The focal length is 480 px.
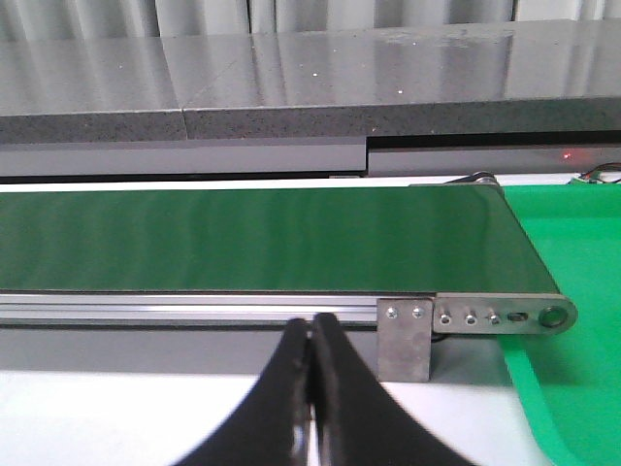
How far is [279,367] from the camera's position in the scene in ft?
0.289

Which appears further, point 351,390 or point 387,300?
point 387,300

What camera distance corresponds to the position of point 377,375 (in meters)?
0.323

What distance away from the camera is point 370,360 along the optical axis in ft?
1.084

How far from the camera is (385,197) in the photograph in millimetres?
401

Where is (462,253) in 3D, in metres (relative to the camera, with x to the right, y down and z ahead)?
(0.105, 0.022, 0.324)

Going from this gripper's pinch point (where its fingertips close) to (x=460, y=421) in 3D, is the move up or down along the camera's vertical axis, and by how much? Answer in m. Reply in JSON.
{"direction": "down", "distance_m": 0.090}

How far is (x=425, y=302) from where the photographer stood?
0.945 ft

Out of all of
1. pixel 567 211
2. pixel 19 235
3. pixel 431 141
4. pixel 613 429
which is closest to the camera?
pixel 613 429

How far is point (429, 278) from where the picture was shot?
0.302 meters

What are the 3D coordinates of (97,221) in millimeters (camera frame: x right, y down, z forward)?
(-172, 0, 393)

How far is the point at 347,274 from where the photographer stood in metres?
0.311

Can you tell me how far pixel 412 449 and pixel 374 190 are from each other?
1.178 ft

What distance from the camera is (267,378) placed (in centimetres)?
8.5

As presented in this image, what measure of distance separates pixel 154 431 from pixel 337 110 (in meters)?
0.389

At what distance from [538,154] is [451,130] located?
4.62 inches

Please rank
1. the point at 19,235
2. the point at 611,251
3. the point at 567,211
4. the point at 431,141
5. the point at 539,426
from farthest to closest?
the point at 431,141, the point at 567,211, the point at 611,251, the point at 19,235, the point at 539,426

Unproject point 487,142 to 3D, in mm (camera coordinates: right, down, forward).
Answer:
(221, -98, 589)

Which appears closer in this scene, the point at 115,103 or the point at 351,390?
the point at 351,390

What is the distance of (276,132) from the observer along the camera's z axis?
57.7 cm

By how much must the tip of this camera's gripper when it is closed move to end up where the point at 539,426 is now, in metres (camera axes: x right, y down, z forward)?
(0.118, 0.075, 0.135)

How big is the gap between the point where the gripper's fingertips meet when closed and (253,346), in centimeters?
25.4

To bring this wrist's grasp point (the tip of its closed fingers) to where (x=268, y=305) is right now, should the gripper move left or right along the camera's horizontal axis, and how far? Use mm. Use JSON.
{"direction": "left", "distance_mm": 28}

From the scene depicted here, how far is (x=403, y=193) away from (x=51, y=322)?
0.282m

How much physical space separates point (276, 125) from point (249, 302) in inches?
12.51

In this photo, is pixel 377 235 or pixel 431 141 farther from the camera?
pixel 431 141

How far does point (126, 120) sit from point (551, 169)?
0.522 meters
